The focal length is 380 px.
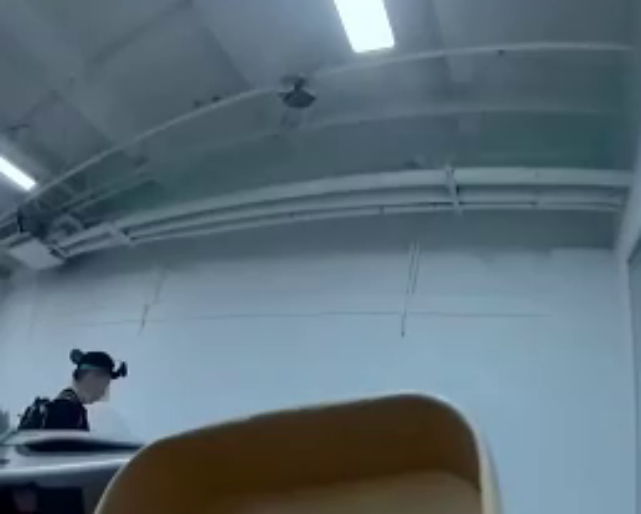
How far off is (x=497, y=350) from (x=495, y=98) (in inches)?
63.51

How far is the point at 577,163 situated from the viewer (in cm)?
225.0

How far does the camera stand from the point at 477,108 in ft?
7.417

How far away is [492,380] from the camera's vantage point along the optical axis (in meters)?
1.912

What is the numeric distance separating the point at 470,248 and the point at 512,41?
4.675 ft

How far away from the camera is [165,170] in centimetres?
394.5

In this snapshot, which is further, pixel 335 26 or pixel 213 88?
pixel 213 88

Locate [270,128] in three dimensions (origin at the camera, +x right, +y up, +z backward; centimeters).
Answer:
(-39.6, 95.1, -304.8)

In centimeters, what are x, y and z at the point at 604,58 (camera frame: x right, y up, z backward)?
(165.1, 144.3, -197.6)

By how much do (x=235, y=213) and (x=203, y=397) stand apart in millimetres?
1363

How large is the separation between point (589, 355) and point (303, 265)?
217.5 cm

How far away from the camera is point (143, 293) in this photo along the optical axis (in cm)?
394.1

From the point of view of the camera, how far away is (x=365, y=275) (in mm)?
2756

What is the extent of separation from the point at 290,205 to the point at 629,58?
230.4 cm

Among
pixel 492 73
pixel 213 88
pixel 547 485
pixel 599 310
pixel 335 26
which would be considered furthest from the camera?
pixel 213 88

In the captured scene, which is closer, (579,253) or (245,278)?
(579,253)

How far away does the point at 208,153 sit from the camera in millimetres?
3622

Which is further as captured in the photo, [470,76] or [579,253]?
[470,76]

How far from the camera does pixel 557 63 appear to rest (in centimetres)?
217.3

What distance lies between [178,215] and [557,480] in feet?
10.716

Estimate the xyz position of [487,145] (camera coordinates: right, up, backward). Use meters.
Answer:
(1.145, 0.869, -2.642)

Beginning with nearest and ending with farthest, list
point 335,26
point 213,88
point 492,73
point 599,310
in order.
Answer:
1. point 599,310
2. point 492,73
3. point 335,26
4. point 213,88

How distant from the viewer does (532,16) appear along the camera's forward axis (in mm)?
2049
